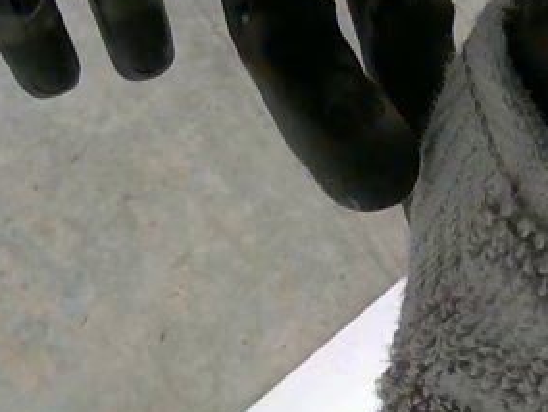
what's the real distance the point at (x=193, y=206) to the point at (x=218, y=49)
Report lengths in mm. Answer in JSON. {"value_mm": 140}
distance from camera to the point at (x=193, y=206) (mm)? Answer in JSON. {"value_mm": 679}
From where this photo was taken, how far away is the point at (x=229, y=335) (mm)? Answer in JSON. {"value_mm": 682}
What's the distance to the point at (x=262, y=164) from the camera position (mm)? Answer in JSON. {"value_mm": 697}
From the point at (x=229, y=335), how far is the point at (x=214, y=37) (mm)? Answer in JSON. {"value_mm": 263}
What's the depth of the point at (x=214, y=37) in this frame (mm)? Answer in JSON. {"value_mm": 691}
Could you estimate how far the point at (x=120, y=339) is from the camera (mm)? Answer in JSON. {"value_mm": 658}
